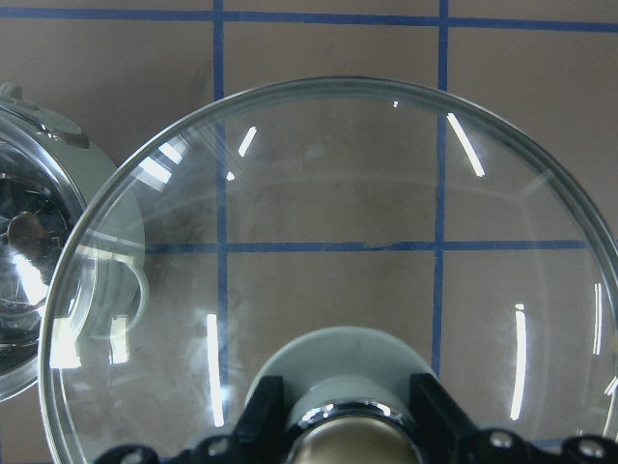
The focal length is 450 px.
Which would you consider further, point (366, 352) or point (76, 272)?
point (76, 272)

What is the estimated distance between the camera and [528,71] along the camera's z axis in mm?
482

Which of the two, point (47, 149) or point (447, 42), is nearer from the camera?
point (47, 149)

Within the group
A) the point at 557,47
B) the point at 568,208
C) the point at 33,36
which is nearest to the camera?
the point at 568,208

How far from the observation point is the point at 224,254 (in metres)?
0.458

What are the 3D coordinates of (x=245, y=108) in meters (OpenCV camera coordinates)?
(-0.028, -0.049, 0.184)

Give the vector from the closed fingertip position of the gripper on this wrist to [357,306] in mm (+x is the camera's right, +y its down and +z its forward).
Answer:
(36, 24, 324)

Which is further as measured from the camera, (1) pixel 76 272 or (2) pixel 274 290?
(2) pixel 274 290

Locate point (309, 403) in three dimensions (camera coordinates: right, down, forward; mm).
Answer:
(-2, 50, 128)

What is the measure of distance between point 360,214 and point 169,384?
0.246m

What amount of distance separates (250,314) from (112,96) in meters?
0.263

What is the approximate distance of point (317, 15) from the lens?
0.461m

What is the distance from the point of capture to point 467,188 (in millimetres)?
477

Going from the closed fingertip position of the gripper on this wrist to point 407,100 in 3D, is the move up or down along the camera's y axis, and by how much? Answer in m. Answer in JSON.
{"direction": "up", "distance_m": 0.111}

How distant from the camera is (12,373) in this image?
1.170ft

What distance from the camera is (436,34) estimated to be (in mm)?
472

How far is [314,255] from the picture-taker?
47.7cm

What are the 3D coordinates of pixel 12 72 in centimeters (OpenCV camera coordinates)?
(-30.4, -15.7, 44.5)

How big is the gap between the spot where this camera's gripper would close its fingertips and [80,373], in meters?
0.118

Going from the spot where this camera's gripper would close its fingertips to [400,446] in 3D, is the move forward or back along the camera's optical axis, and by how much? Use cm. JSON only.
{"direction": "back", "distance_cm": 4.1}

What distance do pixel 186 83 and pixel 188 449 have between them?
41.8 centimetres

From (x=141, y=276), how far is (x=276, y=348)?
16.0 centimetres

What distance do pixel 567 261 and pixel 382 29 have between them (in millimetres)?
309

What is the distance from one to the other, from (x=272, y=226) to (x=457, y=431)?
0.371 metres

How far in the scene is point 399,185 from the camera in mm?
462

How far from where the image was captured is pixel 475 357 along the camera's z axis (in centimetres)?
50.1

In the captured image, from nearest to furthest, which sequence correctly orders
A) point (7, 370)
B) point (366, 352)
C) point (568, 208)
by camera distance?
1. point (366, 352)
2. point (568, 208)
3. point (7, 370)
